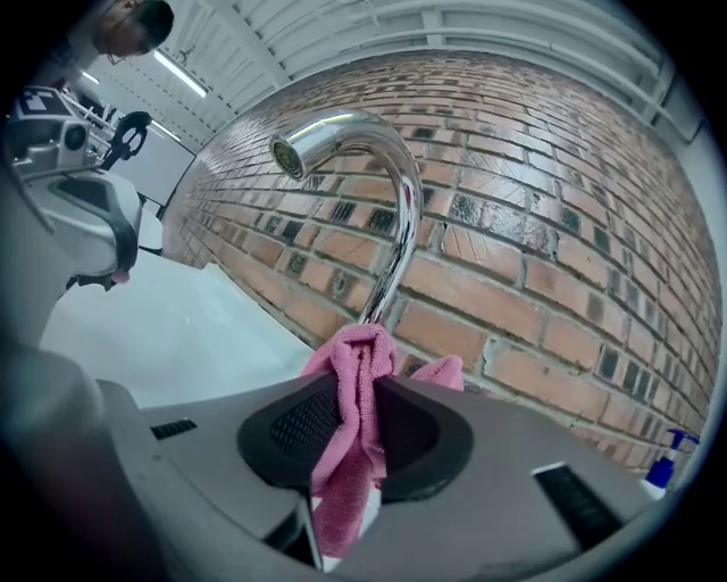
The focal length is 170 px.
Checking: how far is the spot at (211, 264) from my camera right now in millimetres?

Looks like 411 mm.

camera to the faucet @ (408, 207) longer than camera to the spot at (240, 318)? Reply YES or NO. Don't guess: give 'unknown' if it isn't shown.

NO

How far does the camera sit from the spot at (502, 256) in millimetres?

It's roughly 190 mm from the lens.

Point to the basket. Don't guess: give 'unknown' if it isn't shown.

unknown

